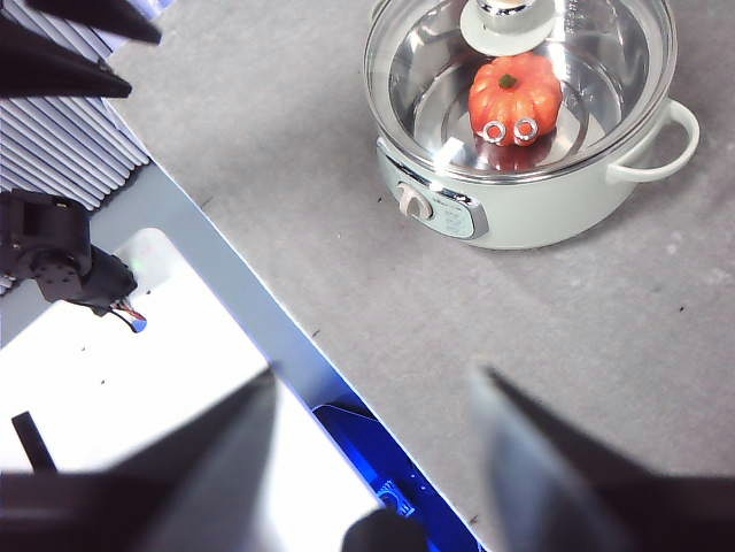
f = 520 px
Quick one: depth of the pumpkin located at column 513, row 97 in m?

0.435

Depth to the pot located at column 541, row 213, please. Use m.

0.411

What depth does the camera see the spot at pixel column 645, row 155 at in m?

0.393

